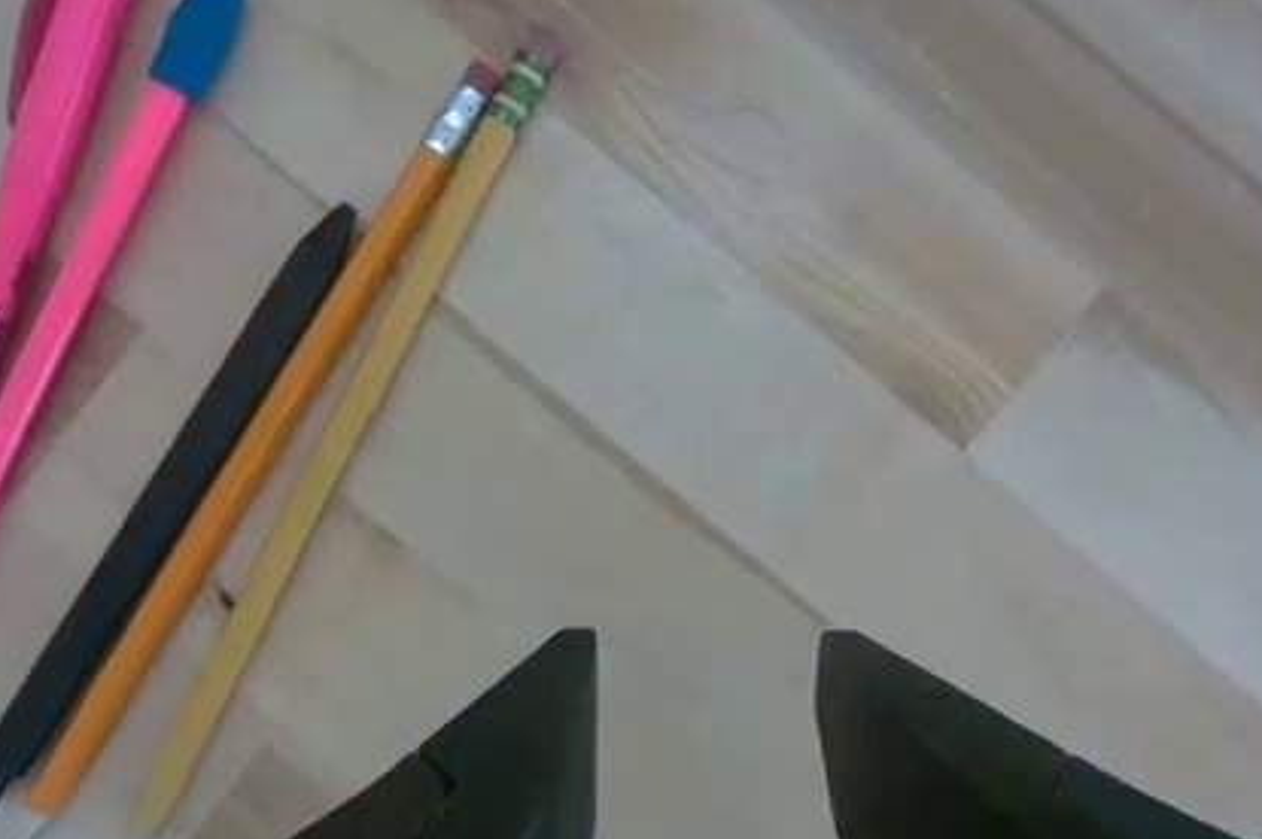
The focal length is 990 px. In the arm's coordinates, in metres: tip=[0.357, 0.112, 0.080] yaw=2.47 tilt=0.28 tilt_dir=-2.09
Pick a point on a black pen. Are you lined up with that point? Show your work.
Black pen: at (220, 417)
Spot straight below the gripper: (686, 551)
Offset right in the picture ≈ -0.095 m
Offset up in the picture ≈ 0.027 m
Picture right, in the arm's axes = (cos(yaw), sin(yaw)) = (cos(2.47), sin(2.47)) = (-0.783, 0.622)
Picture up, in the arm's axes = (-sin(yaw), cos(yaw)) = (-0.622, -0.783)
Move = offset right × picture right + offset up × picture up = -0.095 × (-0.783, 0.622) + 0.027 × (-0.622, -0.783) = (0.058, -0.080) m
Target = tip + move = (0.357, 0.112) + (0.058, -0.080) = (0.415, 0.032) m
Length of the move = √(0.058² + (-0.080)²) = 0.099 m
Lined up (within 0.02 m)? 0.099 ≥ 0.02, so no
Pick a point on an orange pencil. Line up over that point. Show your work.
Orange pencil: at (299, 381)
Spot straight below the gripper: (686, 551)
Offset right in the picture ≈ -0.079 m
Offset up in the picture ≈ 0.034 m
Picture right, in the arm's axes = (cos(yaw), sin(yaw)) = (cos(2.47), sin(2.47)) = (-0.783, 0.622)
Picture up, in the arm's axes = (-sin(yaw), cos(yaw)) = (-0.622, -0.783)
Move = offset right × picture right + offset up × picture up = -0.079 × (-0.783, 0.622) + 0.034 × (-0.622, -0.783) = (0.041, -0.076) m
Target = tip + move = (0.357, 0.112) + (0.041, -0.076) = (0.398, 0.036) m
Length of the move = √(0.041² + (-0.076)²) = 0.086 m
Lined up already (within 0.02 m)? 0.086 ≥ 0.02, so no
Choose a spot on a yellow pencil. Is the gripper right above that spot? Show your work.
Yellow pencil: at (524, 86)
Spot straight below the gripper: (686, 551)
Offset right in the picture ≈ -0.033 m
Offset up in the picture ≈ 0.093 m
Picture right, in the arm's axes = (cos(yaw), sin(yaw)) = (cos(2.47), sin(2.47)) = (-0.783, 0.622)
Picture up, in the arm's axes = (-sin(yaw), cos(yaw)) = (-0.622, -0.783)
Move = offset right × picture right + offset up × picture up = -0.033 × (-0.783, 0.622) + 0.093 × (-0.622, -0.783) = (-0.032, -0.093) m
Target = tip + move = (0.357, 0.112) + (-0.032, -0.093) = (0.325, 0.019) m
Length of the move = √((-0.032)² + (-0.093)²) = 0.098 m
Lined up (within 0.02 m)? 0.098 ≥ 0.02, so no
